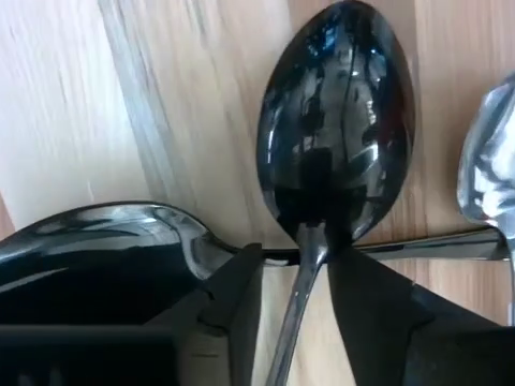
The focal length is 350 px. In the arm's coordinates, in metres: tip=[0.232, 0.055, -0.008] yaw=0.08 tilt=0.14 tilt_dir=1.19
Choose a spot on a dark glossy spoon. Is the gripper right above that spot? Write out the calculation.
Dark glossy spoon: pixel (334, 128)
Going straight down, the gripper lands at: (293, 257)
Gap right in the picture ~ 0.007 m
Gap up in the picture ~ 0.041 m
Picture right, in the arm's axes = (cos(yaw), sin(yaw)) = (cos(0.08), sin(0.08)) = (0.997, 0.080)
Picture up, in the arm's axes = (-sin(yaw), cos(yaw)) = (-0.080, 0.997)
Move = gap right * picture right + gap up * picture up = 0.007 * (0.997, 0.080) + 0.041 * (-0.080, 0.997) = (0.004, 0.041) m
Target = tip + move = (0.232, 0.055) + (0.004, 0.041) = (0.236, 0.096) m
Distance to move = sqrt(0.004**2 + 0.041**2) = 0.041 m
Lined up (within 0.02 m)? 0.041 >= 0.02, so no
